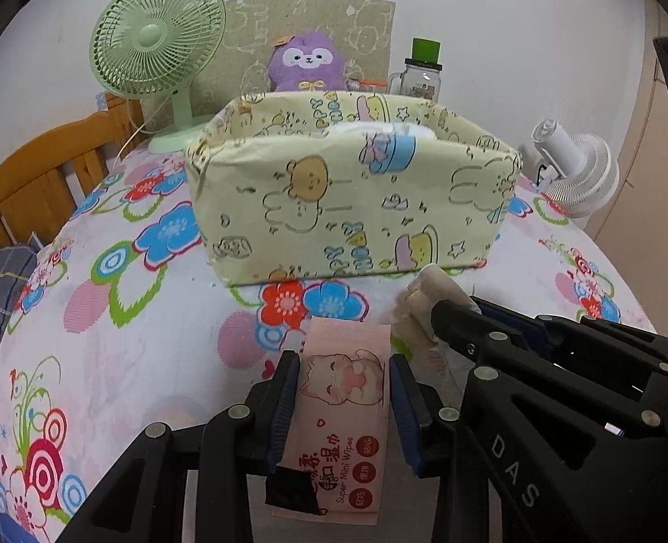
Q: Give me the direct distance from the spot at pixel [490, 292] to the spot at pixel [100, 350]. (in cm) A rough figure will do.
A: 29 cm
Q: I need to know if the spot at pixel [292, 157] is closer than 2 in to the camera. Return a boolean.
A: false
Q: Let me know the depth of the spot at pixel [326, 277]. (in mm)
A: 191 mm
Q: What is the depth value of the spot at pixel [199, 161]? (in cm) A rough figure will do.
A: 11 cm
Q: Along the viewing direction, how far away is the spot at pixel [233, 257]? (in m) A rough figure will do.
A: 0.16 m
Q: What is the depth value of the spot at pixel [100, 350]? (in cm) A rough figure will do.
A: 14 cm
